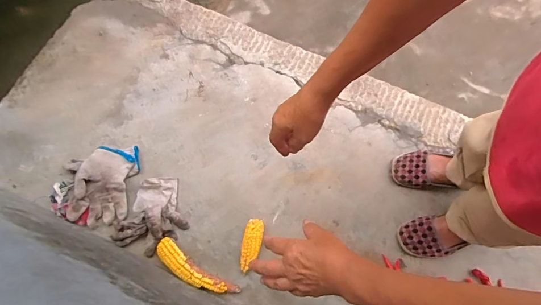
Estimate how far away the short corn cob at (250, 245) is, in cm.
73.3
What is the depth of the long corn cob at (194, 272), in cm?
71.0
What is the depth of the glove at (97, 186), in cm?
76.6
